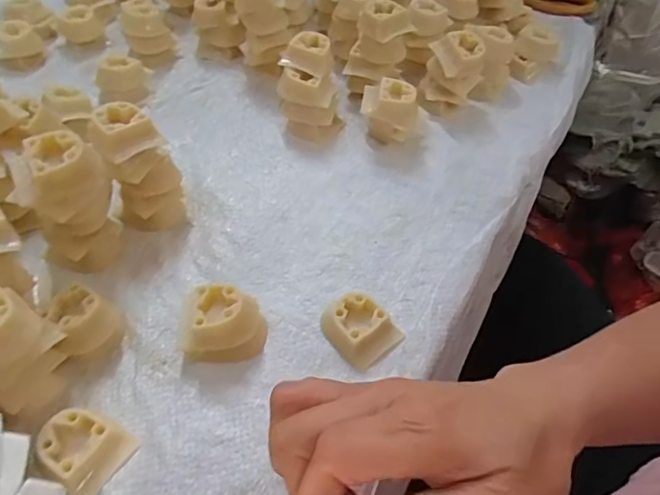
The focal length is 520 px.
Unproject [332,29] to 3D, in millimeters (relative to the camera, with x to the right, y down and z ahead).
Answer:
(3, -209, 501)

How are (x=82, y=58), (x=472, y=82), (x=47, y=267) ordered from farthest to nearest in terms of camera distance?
(x=82, y=58) → (x=472, y=82) → (x=47, y=267)

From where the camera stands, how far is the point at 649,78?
1.100m

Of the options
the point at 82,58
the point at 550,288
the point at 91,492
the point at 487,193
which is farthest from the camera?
the point at 550,288

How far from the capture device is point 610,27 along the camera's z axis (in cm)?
83.8

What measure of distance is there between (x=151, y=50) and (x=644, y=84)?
3.403 ft

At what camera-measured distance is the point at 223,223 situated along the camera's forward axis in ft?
1.241

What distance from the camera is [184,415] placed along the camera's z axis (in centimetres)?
28.6

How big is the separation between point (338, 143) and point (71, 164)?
0.222 m

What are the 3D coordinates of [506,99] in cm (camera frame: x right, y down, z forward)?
(16.6, -13.9, 49.2)

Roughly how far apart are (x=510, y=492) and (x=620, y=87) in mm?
1145

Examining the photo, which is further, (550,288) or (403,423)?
(550,288)

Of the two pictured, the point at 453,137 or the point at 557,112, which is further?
the point at 557,112

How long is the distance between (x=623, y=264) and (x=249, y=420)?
3.879ft

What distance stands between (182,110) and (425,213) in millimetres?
236

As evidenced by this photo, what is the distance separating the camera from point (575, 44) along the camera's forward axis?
21.71 inches

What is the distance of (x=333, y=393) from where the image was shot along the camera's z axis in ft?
0.687

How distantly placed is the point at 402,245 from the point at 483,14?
33.0 centimetres

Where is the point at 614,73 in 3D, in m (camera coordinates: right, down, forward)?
(0.582, -0.356, 1.072)

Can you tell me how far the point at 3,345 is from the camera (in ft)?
0.814

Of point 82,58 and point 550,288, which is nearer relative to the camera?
point 82,58

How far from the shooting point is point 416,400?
187mm

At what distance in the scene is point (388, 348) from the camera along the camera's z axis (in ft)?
1.035
